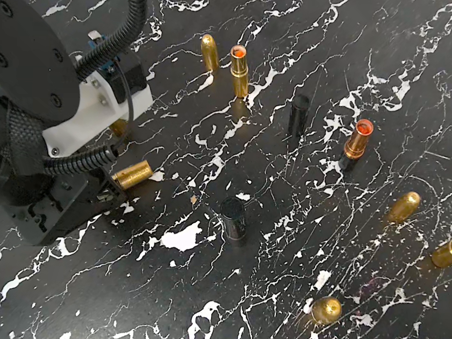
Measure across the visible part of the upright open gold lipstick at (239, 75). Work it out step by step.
Physical span ≈ 6.2 cm
Edge pixels: (237, 45), (242, 102)
Span in pixels = √((242 - 237)² + (102 - 45)²) = 57 px
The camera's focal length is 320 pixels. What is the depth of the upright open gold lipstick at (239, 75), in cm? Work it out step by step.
Distance = focal length × physical span / span in pixels = 320 × 6.2 / 57 = 34.8 cm
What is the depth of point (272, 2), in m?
0.442
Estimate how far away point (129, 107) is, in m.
0.249
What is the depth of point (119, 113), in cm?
24.9
